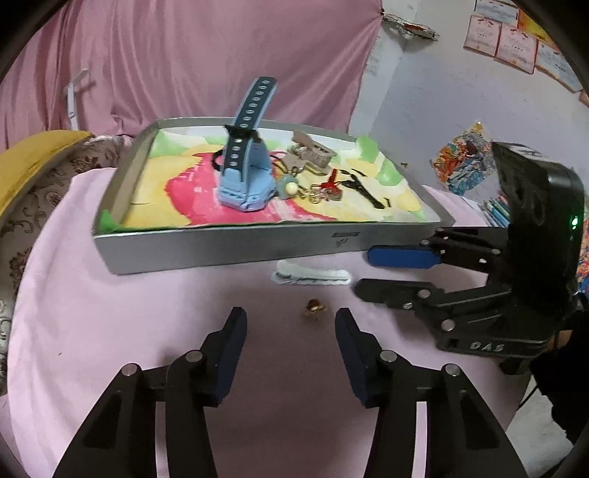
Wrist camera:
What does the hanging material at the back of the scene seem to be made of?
It seems to be made of fabric.
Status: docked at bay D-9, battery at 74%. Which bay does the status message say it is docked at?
Bay D-9
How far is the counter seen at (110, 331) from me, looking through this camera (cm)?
From the viewpoint of this photo, the counter seen at (110, 331) is 9.5 centimeters away.
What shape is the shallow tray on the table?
Rectangular
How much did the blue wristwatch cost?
Can't tell from the photo
